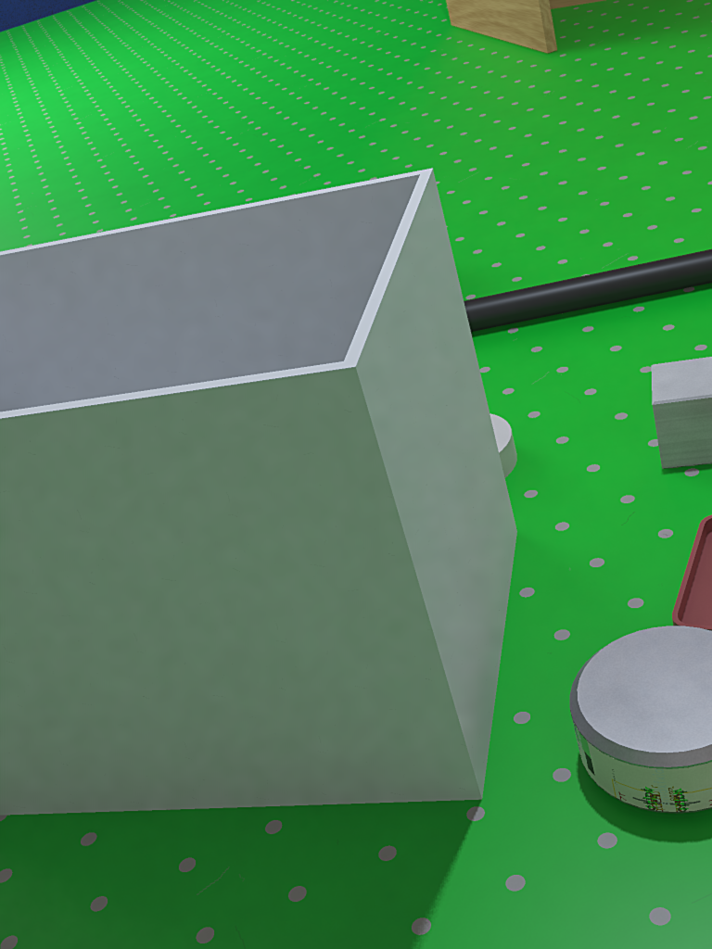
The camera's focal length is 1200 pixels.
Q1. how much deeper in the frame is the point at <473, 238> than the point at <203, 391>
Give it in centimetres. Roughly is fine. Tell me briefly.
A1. 65 centimetres, approximately.

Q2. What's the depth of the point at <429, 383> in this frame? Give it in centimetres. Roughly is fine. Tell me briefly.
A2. Maybe 52 centimetres.

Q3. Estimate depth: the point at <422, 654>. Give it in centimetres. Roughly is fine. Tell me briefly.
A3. It's 49 centimetres away.

